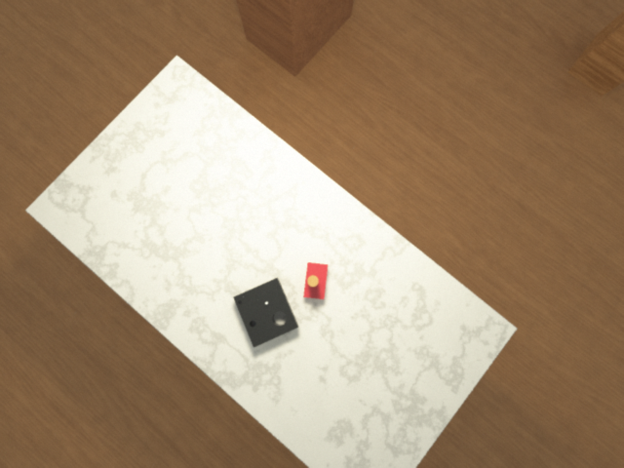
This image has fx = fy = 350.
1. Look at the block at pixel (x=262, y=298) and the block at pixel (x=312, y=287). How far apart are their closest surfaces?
about 38 mm
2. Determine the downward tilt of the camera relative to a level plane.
about 82°
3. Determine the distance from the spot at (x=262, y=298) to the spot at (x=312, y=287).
about 122 mm
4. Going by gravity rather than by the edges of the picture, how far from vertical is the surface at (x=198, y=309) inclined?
about 90°
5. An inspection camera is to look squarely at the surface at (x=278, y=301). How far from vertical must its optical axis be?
about 0°
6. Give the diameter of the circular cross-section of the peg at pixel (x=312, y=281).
about 25 mm
